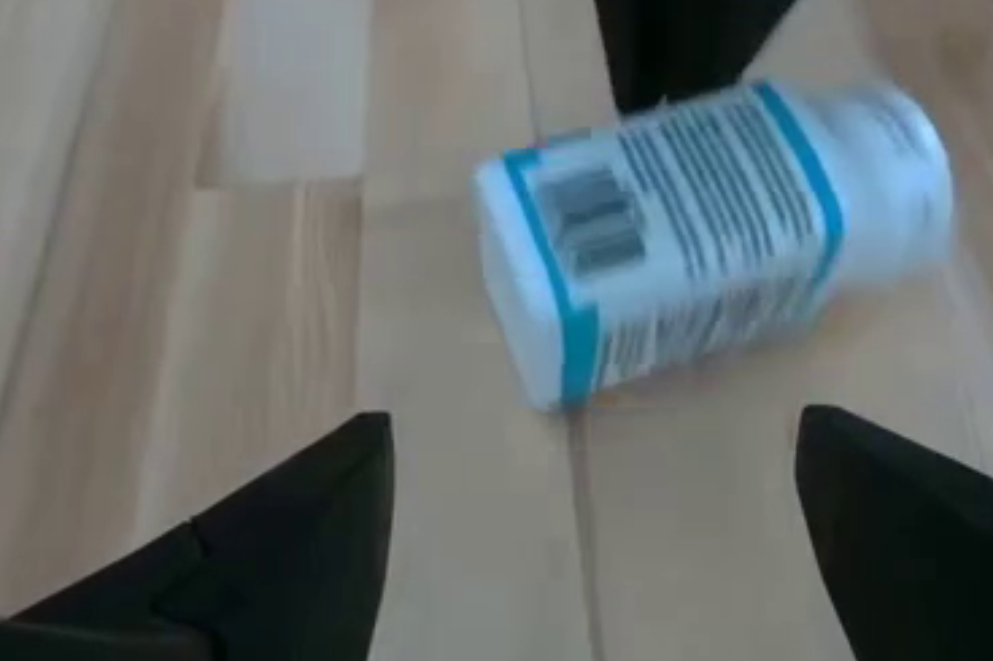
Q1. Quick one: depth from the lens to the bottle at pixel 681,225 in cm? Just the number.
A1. 14.8

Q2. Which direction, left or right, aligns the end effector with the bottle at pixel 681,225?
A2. right

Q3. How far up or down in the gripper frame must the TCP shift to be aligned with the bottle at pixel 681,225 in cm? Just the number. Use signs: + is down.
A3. -1.6

